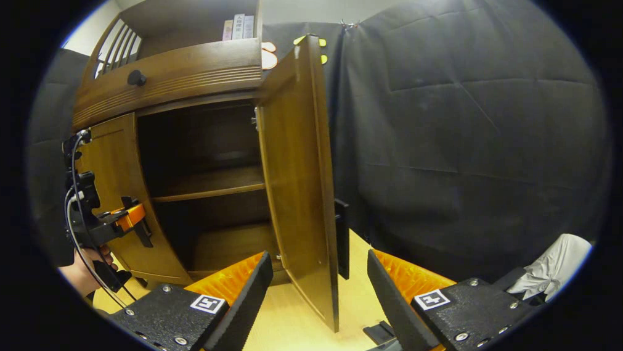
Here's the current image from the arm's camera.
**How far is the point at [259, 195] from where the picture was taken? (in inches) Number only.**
29.1

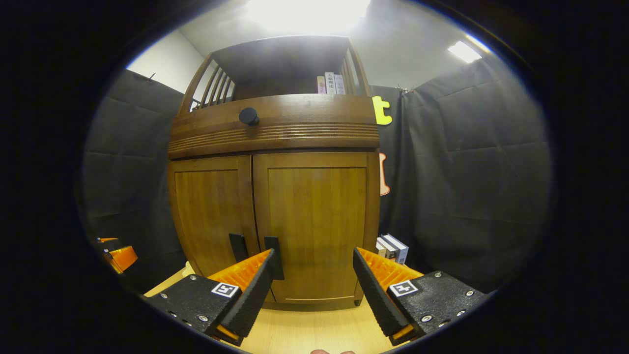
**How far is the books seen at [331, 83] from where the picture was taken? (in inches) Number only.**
21.7

